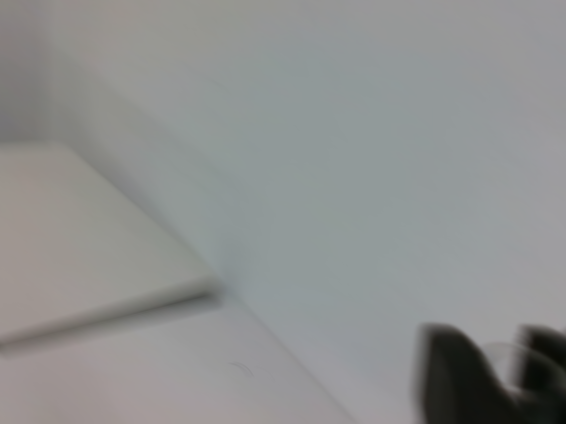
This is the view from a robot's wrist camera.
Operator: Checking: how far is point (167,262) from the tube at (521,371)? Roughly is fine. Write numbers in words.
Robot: six hundred sixty-nine millimetres
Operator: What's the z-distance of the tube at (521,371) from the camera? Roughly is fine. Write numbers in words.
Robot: one hundred thirteen millimetres
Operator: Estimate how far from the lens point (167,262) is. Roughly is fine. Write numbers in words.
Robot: seven hundred fifty millimetres
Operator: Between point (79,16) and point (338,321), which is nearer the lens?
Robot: point (338,321)
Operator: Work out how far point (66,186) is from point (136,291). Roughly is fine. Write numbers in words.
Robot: two hundred ninety-four millimetres
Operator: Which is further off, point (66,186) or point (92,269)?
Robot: point (66,186)
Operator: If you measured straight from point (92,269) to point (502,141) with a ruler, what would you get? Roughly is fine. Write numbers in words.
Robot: five hundred twenty-six millimetres
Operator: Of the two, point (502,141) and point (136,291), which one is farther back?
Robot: point (136,291)
